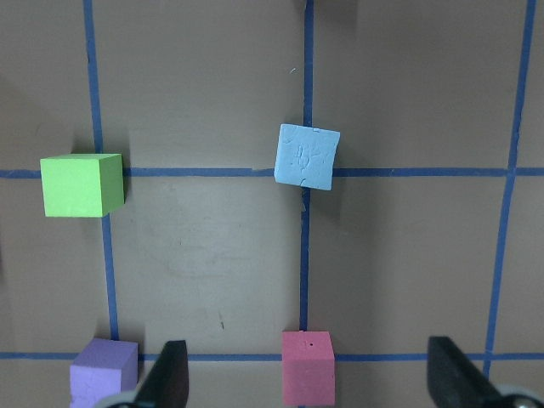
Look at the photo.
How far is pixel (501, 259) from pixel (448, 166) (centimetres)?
13.7 cm

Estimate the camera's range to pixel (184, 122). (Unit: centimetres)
45.1 cm

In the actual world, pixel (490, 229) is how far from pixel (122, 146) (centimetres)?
44.7 cm

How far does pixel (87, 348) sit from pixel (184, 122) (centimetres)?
30.0 cm

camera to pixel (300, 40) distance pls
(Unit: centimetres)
43.3 cm

